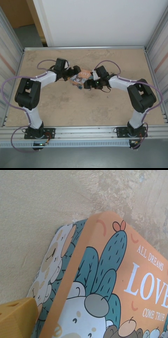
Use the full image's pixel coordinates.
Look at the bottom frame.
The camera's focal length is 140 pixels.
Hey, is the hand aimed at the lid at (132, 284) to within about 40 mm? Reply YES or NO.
YES

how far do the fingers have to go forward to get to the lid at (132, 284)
approximately 0.9 in

